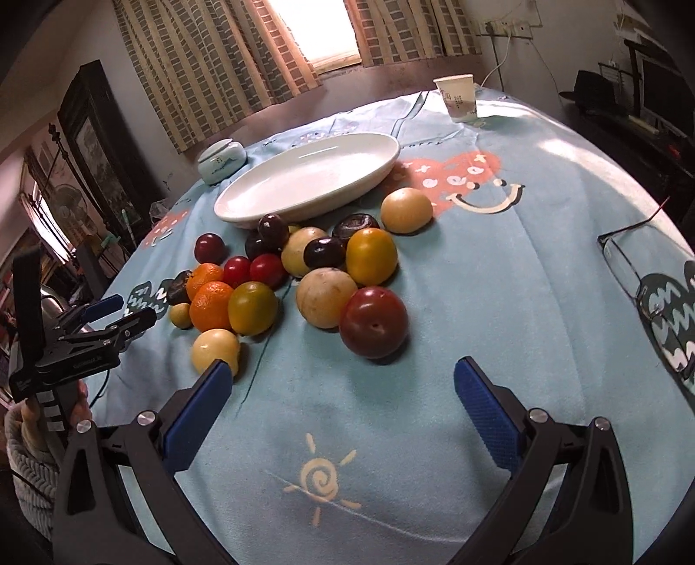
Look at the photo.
Question: What's the distance to the paper cup at pixel (456, 98) from the camera position?
Answer: 33.7 cm

Question: Judging by depth only, is the red plum at pixel (373, 321) nearer to the viewer than the pale yellow fruit at pixel (215, 350)? (yes/no)
Answer: yes

Question: From this vantage point, how far off is the empty white oval plate at pixel (303, 178)?
Answer: 37.2 cm

